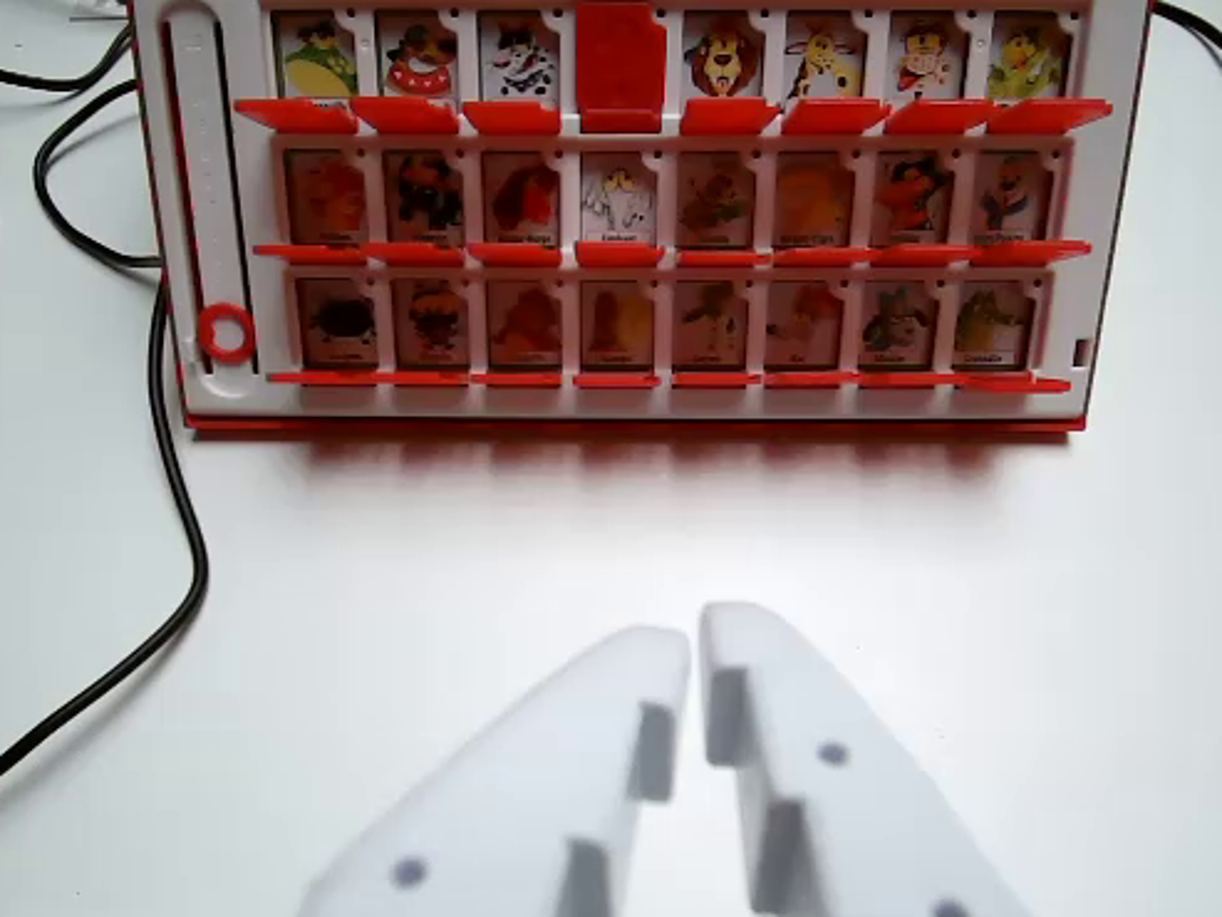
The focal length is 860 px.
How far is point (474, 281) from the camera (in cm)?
28.0
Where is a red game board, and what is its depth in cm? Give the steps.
Position in the image: (635, 216)
Endpoints: (157, 203), (1119, 203)
Apparent size = 1119 − 157 = 962 px
Real size ≈ 30.5 cm
Distance = focal length × real size / apparent size = 860 × 30.5 / 962 = 27.3 cm
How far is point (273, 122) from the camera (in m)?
0.25
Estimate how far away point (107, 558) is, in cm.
27.3
